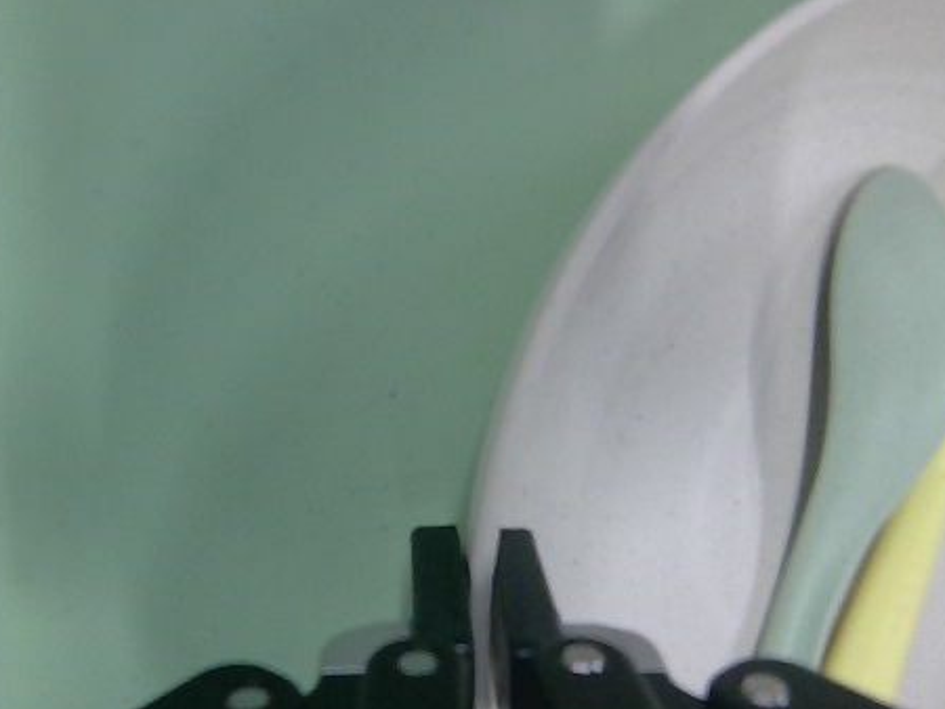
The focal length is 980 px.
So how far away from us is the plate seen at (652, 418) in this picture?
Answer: 186 millimetres
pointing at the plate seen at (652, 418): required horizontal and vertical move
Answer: 35 millimetres right and 21 millimetres up
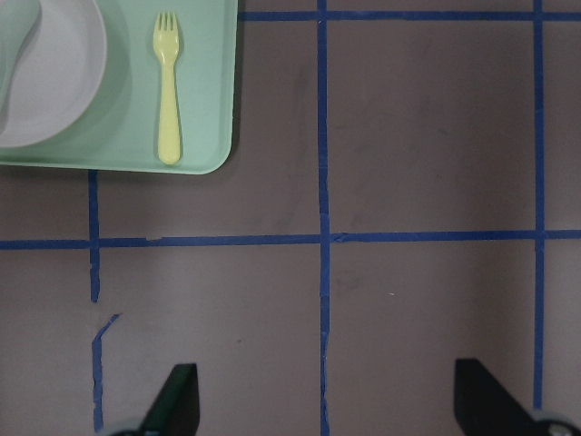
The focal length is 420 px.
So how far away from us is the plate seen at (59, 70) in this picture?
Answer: 434 millimetres
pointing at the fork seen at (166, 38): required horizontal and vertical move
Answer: 144 millimetres left and 214 millimetres up
